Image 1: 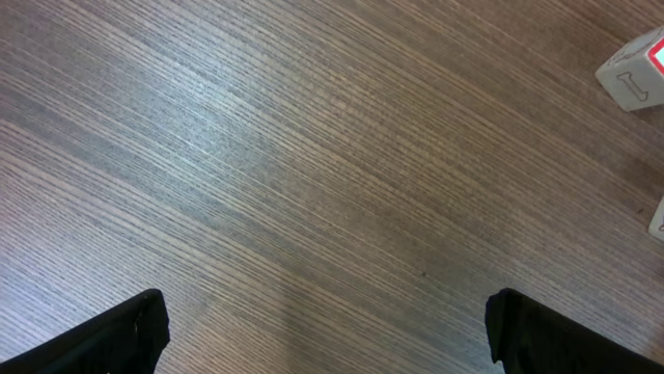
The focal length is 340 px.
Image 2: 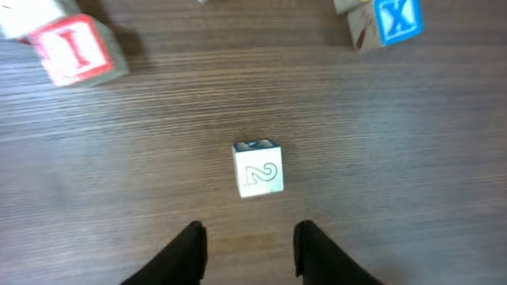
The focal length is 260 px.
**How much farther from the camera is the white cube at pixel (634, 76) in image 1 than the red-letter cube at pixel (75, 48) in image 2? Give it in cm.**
3.9 centimeters.

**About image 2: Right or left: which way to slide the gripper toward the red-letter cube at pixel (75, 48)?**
Left.

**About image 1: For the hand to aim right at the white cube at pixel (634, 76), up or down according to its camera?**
Up.

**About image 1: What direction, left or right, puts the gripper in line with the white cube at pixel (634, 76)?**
Right.

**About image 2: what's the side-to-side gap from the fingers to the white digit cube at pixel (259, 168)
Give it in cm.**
0.4 centimeters right.

